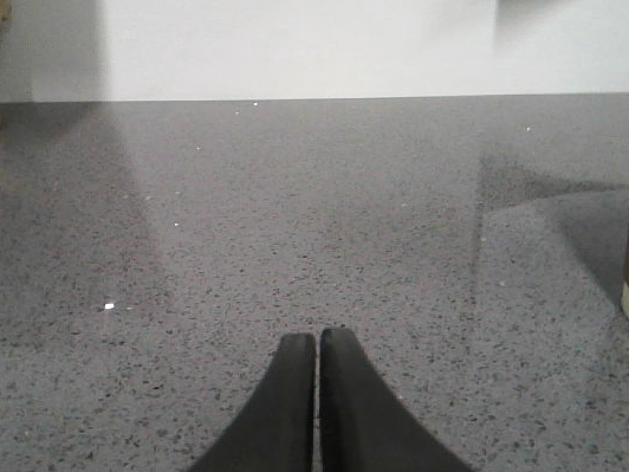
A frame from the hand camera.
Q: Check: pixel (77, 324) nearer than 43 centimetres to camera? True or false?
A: True
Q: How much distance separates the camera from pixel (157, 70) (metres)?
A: The camera is 0.64 metres from pixel (157, 70).
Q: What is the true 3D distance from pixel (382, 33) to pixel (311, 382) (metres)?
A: Roughly 0.57 metres in a straight line.
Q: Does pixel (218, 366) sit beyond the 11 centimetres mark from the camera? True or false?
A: True
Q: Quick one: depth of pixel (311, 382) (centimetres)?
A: That's 10 centimetres.
